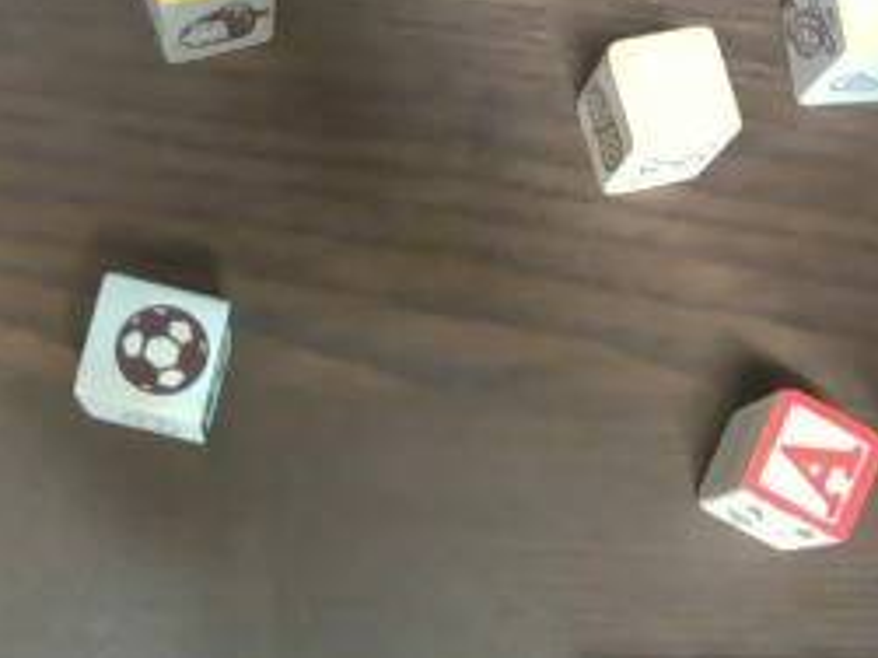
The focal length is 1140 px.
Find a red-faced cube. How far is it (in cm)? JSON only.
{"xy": [802, 456], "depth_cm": 27.9}
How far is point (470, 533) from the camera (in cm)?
29.8
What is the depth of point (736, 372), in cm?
31.3
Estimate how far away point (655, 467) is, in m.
0.307
